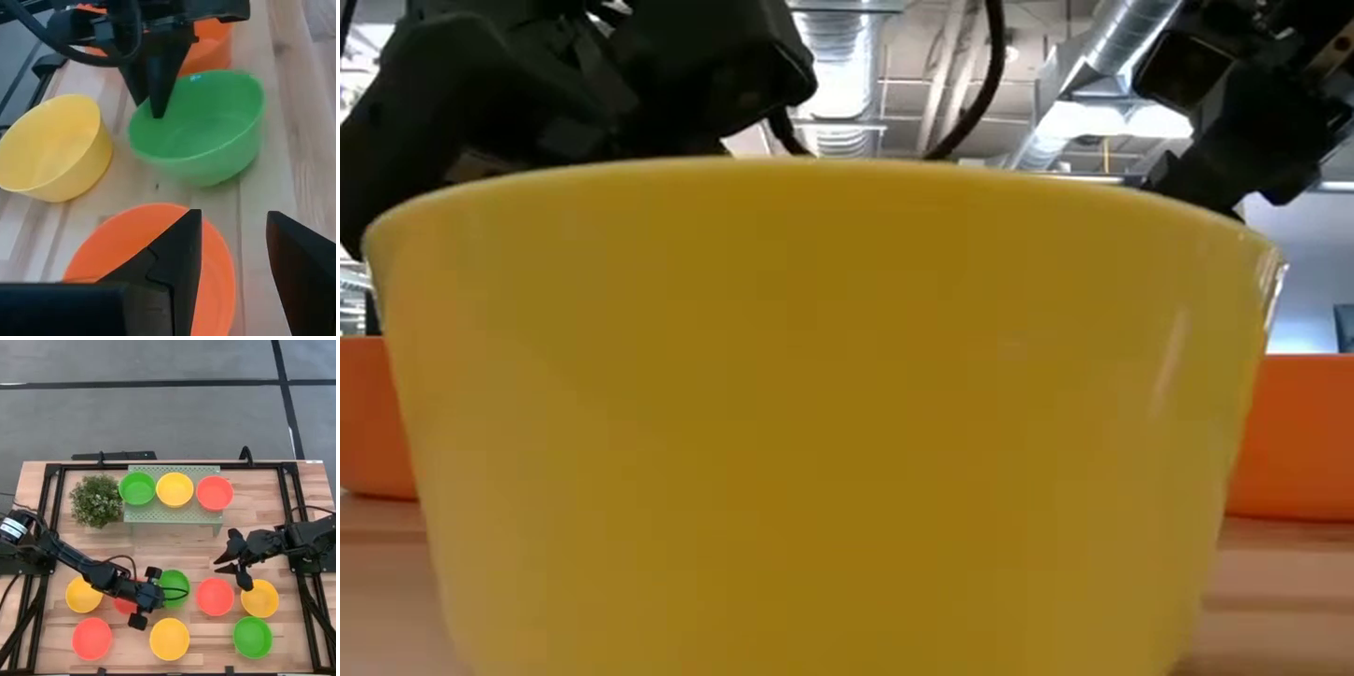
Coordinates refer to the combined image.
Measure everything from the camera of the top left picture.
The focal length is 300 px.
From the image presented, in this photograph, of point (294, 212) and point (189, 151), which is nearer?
point (294, 212)

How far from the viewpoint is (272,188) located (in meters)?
0.24

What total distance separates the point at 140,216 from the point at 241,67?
0.710ft

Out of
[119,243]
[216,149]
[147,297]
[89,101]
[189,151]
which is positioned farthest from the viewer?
[89,101]

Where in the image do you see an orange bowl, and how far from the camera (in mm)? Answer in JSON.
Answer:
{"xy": [130, 233], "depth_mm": 233}

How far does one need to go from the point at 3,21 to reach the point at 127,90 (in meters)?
0.49

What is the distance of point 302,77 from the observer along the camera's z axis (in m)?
0.30

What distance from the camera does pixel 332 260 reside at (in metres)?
0.06

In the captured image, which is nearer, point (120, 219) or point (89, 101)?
point (120, 219)

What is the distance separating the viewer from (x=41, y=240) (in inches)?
11.96

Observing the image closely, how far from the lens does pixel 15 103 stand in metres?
2.37

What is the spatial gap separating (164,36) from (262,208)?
0.15 m

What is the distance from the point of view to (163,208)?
21.6 cm

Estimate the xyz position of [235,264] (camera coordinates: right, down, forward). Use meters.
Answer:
(0.050, 0.072, 0.220)

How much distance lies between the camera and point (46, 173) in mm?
349

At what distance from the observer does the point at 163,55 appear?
24.8 centimetres

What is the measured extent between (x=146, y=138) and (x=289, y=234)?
217 millimetres

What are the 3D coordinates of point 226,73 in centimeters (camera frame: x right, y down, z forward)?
(5.2, -8.3, 26.4)
